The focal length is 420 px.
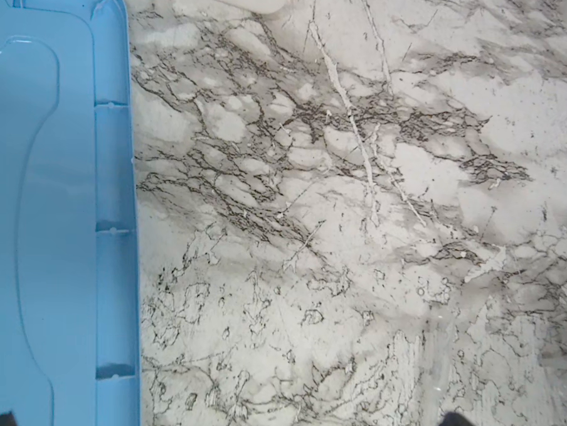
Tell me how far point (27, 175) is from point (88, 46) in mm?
90

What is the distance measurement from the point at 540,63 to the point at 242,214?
32.0 cm

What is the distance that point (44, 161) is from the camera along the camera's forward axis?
0.756 ft

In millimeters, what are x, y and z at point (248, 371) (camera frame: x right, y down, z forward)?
(-23, 88, 254)

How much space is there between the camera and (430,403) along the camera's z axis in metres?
0.294

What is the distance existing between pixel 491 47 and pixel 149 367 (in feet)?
1.235

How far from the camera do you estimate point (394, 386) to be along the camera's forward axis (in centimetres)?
28.7

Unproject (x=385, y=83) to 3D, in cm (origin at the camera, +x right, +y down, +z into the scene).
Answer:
(7.8, -9.6, 34.6)

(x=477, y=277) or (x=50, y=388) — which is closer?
(x=50, y=388)

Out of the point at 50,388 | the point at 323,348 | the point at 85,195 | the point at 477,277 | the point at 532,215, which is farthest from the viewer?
the point at 532,215

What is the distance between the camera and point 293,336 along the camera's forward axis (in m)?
0.270

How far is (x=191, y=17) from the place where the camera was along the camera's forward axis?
29.6 centimetres

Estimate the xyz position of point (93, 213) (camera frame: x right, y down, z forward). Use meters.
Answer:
(-0.113, 0.001, 0.234)

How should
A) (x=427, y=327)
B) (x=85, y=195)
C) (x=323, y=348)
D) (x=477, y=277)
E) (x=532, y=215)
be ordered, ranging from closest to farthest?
(x=85, y=195)
(x=323, y=348)
(x=427, y=327)
(x=477, y=277)
(x=532, y=215)

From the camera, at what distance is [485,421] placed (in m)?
0.306

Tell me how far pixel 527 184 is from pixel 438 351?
0.158m

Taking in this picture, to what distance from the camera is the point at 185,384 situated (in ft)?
0.785

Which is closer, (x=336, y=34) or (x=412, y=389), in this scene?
(x=412, y=389)

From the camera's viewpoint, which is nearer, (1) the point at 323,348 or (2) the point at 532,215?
(1) the point at 323,348

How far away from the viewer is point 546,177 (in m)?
0.383

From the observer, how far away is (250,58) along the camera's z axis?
0.307 meters

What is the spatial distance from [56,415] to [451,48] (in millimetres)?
388

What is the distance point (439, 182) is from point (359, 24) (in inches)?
5.27
